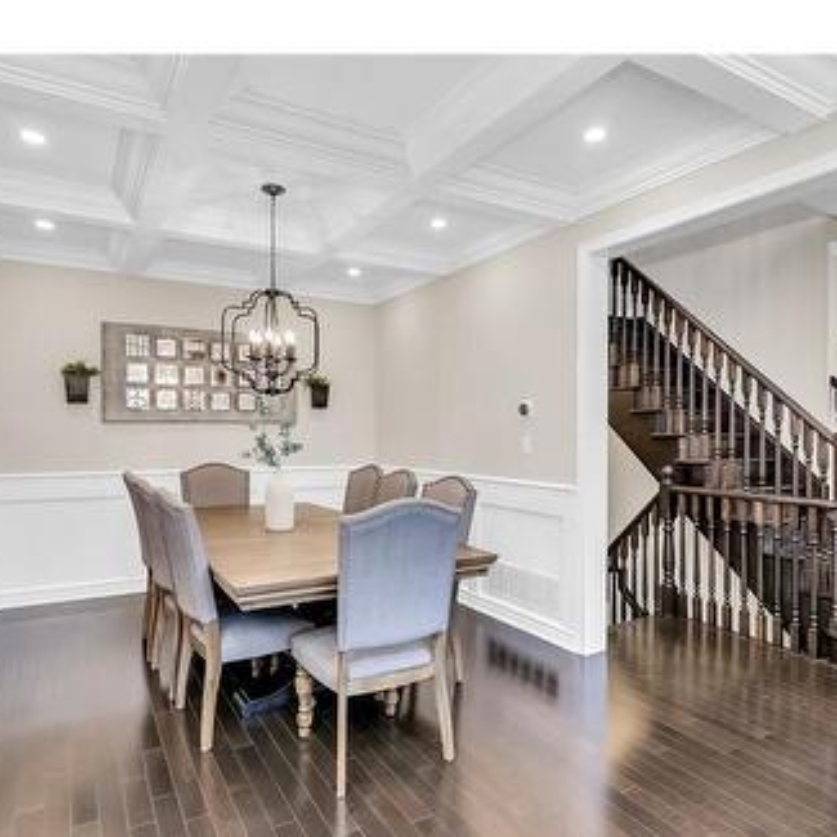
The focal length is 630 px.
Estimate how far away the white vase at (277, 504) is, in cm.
357.6
